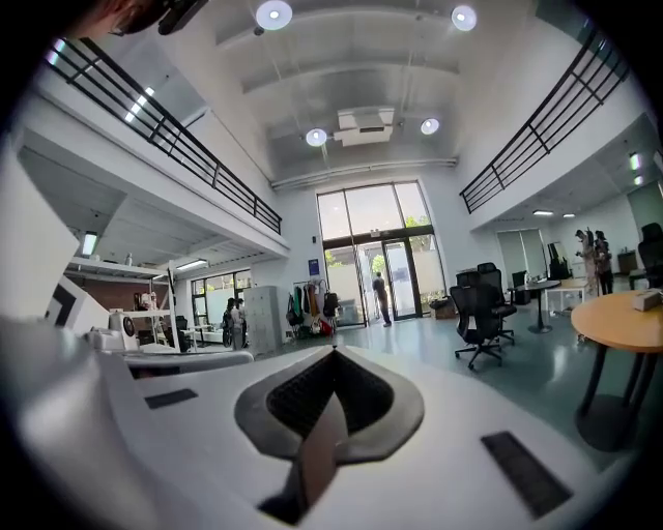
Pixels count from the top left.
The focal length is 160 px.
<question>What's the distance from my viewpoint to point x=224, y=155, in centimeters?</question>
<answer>239.1</answer>
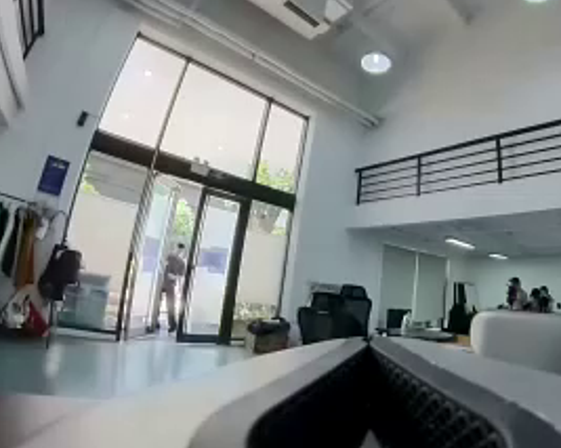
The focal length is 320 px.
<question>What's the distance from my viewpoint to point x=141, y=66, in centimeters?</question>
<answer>458.1</answer>
